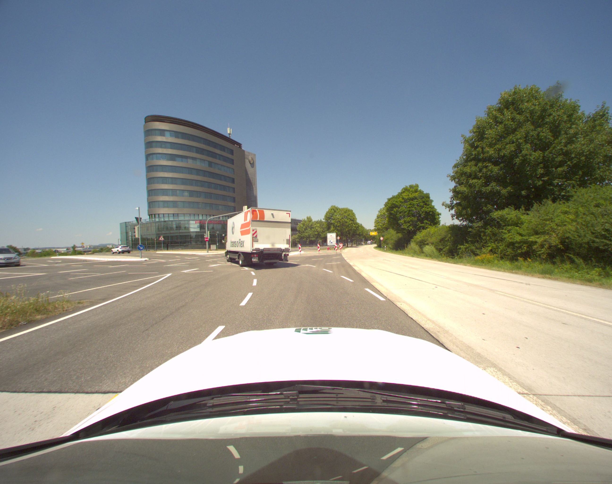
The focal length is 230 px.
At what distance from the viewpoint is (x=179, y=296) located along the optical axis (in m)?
6.72

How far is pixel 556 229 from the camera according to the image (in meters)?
12.5

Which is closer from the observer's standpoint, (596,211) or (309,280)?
(309,280)

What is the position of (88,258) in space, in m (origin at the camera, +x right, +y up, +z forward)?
(-25.36, -1.99, 26.22)

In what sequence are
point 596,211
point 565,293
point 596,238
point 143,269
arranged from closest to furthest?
point 565,293 → point 596,238 → point 596,211 → point 143,269

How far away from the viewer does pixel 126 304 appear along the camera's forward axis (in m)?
6.04

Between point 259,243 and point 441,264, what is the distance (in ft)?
40.2

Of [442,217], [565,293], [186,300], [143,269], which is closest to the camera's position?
[186,300]

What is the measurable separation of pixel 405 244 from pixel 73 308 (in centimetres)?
3994

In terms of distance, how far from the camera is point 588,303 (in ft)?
18.5

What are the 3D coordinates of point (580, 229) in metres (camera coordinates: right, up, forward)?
(12.79, 0.51, 10.86)

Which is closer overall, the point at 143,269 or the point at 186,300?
the point at 186,300

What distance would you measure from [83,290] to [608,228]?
20.6 m

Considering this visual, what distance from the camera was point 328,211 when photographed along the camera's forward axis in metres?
73.5

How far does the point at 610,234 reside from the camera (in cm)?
987

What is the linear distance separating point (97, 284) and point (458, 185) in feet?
89.3

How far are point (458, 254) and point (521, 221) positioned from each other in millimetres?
5799

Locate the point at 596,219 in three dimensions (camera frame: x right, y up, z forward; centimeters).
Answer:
(1357, 97, 1087)

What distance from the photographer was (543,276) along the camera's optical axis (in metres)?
9.83

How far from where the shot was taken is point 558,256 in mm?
12325

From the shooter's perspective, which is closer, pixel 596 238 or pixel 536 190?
pixel 596 238

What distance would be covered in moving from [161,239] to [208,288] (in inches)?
1618

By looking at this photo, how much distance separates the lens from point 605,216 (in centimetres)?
1018
